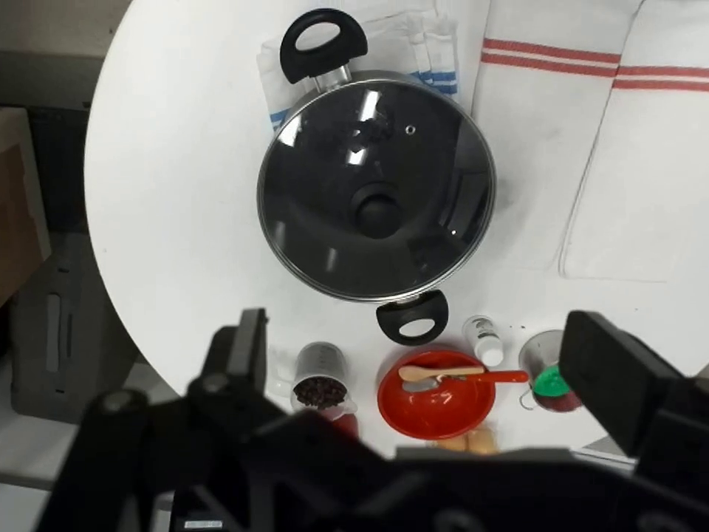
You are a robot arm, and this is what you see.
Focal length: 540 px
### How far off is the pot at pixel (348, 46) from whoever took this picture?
About 51.1 cm from the camera.

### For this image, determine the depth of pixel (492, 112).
Approximately 64.2 cm.

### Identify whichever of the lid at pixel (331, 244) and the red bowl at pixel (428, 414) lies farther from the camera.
That's the red bowl.

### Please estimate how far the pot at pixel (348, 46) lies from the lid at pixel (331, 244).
Approximately 20.5 cm.

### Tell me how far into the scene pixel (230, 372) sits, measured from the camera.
That's 11.9 cm.

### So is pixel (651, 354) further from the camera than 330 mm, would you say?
No.

